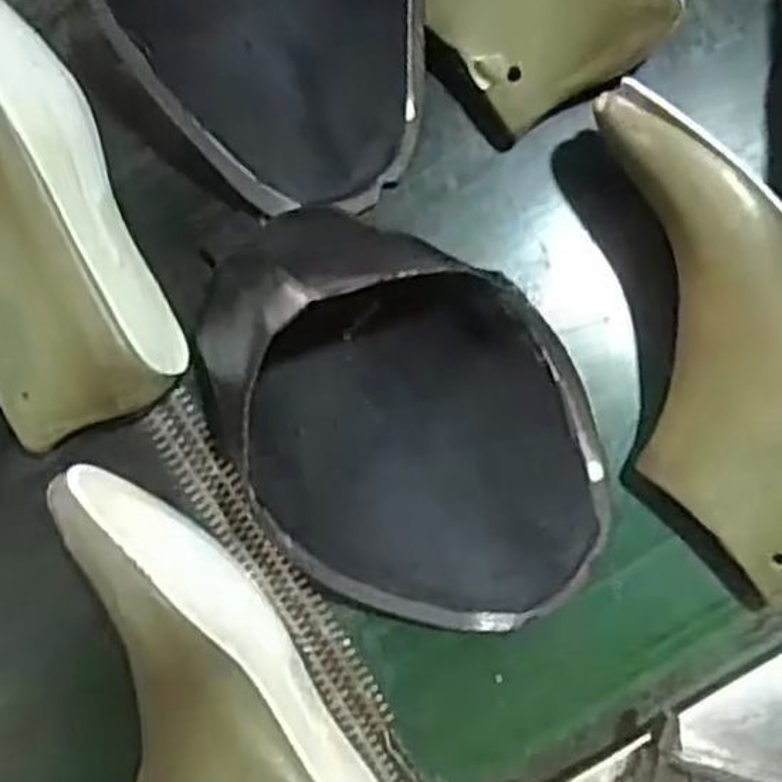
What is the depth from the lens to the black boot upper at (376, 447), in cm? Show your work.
Edge pixels: (400, 234), (403, 620)
Physical size across the line of sight ≈ 21.1 cm
Apparent size = √((403 − 400)² + (620 − 234)²) = 386 px
Focal length ≈ 940 px
Depth = focal length × physical size ÷ apparent size = 940 × 21.1 ÷ 386 = 51.4 cm
